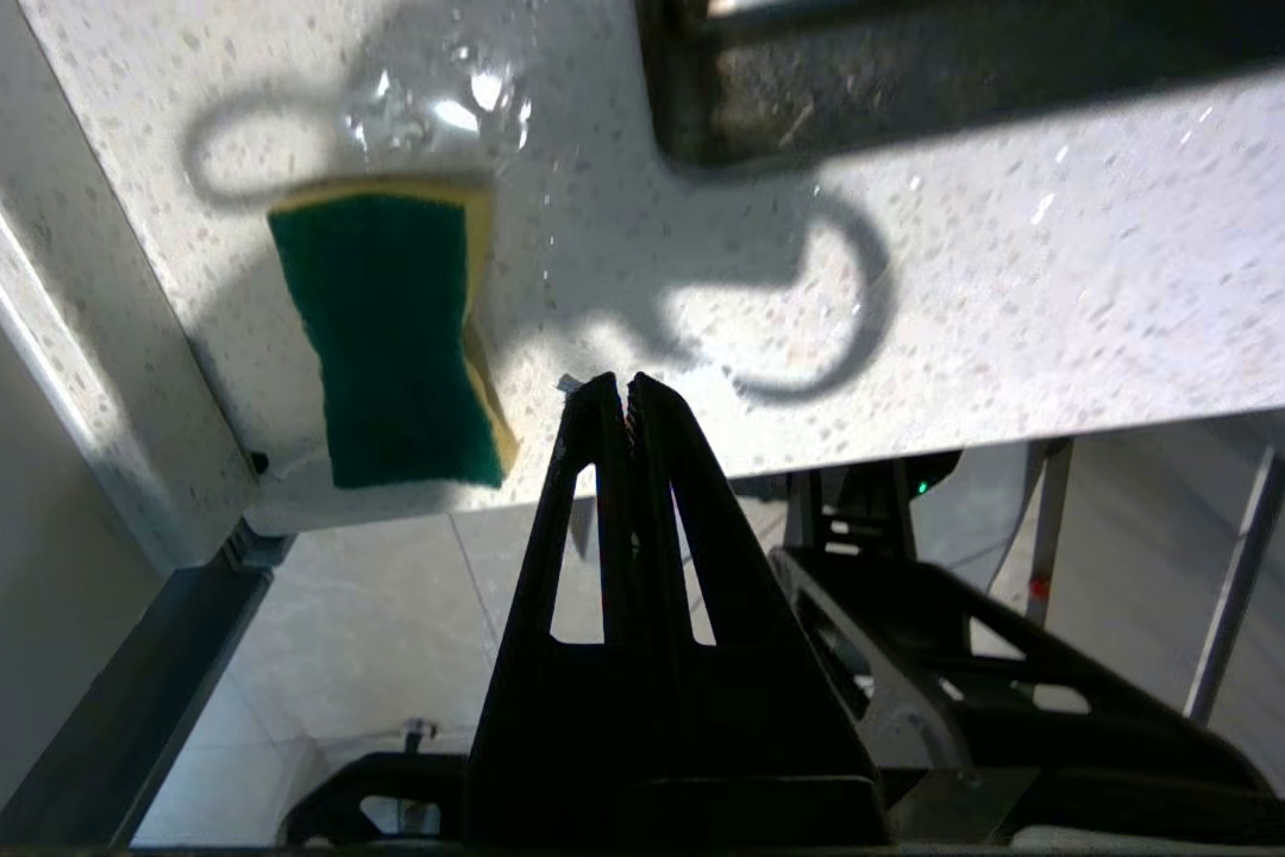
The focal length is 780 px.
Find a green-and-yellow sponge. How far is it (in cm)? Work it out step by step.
Location: (397, 333)
Endpoints: (377, 174), (408, 482)
Span in pixels = √((408 - 377)² + (482 - 174)²) = 310 px
Real span ≈ 9.7 cm
Distance = focal length × real span / span in pixels = 780 × 9.7 / 310 = 24.4 cm
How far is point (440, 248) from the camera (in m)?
0.213
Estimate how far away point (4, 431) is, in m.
0.201
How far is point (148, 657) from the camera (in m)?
0.305
